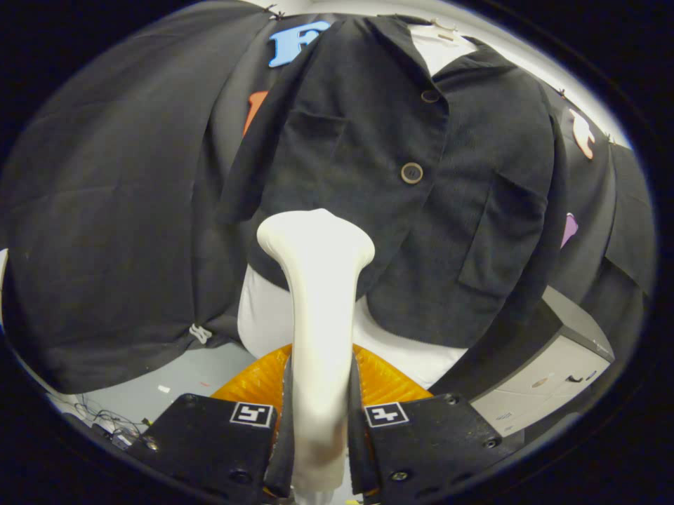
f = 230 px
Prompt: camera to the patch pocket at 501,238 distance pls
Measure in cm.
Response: Around 20.7cm

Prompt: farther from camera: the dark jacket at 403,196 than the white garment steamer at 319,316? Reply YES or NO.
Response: YES

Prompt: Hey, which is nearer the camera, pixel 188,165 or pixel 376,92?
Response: Pixel 376,92

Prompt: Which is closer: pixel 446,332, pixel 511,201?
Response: Pixel 511,201

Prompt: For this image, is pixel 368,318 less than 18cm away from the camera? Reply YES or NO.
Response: NO

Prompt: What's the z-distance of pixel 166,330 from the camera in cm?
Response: Around 87.7cm

